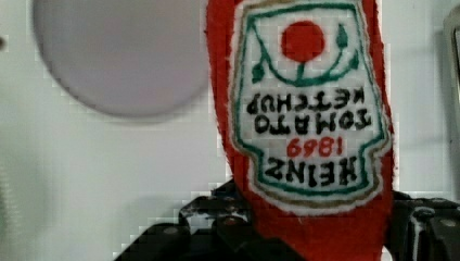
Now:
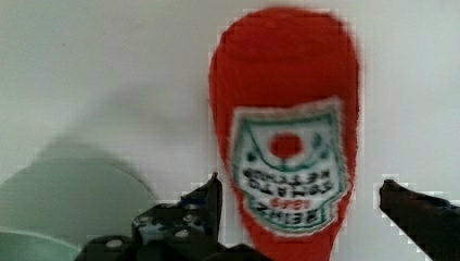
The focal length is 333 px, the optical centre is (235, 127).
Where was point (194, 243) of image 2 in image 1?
on the gripper
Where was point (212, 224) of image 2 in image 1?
on the gripper
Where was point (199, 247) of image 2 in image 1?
on the gripper
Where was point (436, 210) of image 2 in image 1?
on the gripper
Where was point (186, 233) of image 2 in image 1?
on the gripper
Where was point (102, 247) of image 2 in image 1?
on the gripper
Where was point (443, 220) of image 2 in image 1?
on the gripper
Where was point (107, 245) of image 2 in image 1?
on the gripper
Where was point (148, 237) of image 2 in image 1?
on the gripper
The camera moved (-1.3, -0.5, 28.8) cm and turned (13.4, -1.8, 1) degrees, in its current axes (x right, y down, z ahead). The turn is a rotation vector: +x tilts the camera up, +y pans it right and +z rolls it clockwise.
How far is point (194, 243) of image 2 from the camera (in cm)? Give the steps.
Match in image 1: it moves with the camera, so can't triangulate
Depth ~ 9.5 cm
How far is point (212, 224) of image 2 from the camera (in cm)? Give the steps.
Match in image 1: it moves with the camera, so can't triangulate
Depth ~ 12.1 cm
